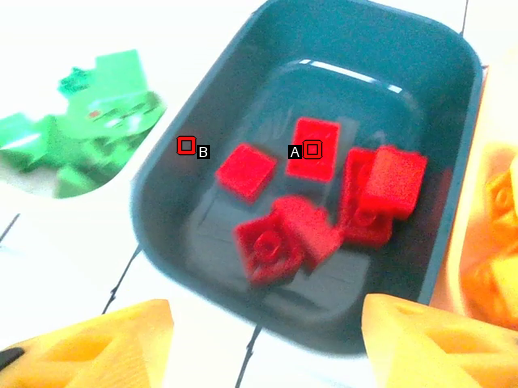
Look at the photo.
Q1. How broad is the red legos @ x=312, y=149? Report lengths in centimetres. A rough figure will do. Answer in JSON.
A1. {"value_cm": 3}

